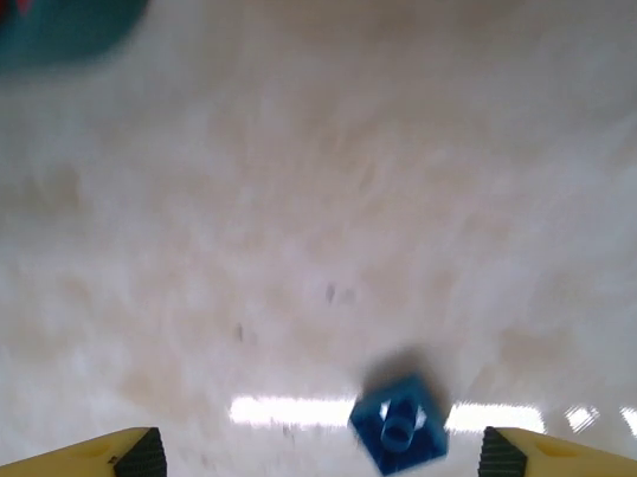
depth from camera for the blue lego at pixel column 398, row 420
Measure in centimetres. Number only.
19.3
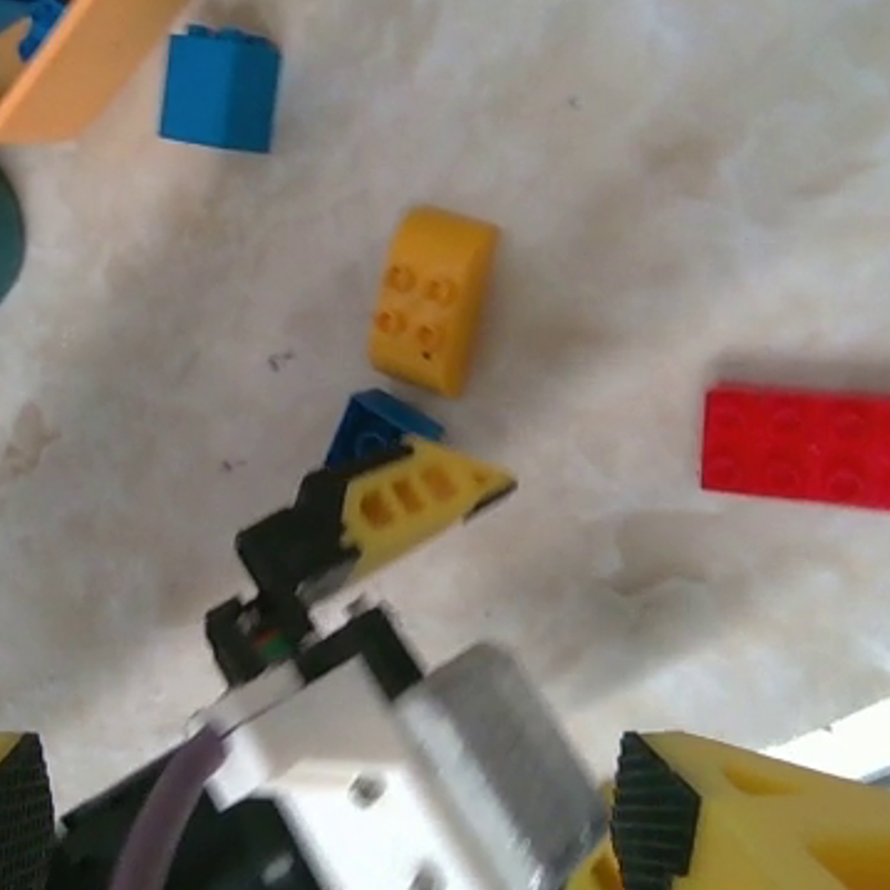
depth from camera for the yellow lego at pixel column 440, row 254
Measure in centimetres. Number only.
33.3
